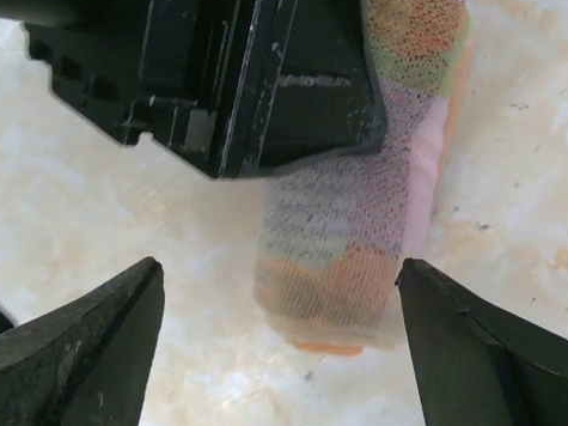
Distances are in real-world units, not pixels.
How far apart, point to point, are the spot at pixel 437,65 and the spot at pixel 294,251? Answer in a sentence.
From the spot at pixel 437,65 to the spot at pixel 294,251 it is 7.8 centimeters.
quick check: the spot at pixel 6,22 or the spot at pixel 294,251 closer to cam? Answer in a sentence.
Between the spot at pixel 6,22 and the spot at pixel 294,251, the lens is nearest to the spot at pixel 294,251.
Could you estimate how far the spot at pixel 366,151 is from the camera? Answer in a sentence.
Measured from the camera, the spot at pixel 366,151 is 16.6 centimeters away.
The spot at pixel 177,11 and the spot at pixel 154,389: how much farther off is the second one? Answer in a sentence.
Compared with the spot at pixel 177,11, the spot at pixel 154,389 is farther from the lens by 13.7 centimeters.
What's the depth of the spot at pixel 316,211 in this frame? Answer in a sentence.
As far as I can tell, the spot at pixel 316,211 is 17.3 centimeters from the camera.
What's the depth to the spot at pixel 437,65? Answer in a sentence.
The depth of the spot at pixel 437,65 is 16.5 centimeters.
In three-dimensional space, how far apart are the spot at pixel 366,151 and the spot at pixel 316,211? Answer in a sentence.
The distance of the spot at pixel 366,151 from the spot at pixel 316,211 is about 2.6 centimeters.
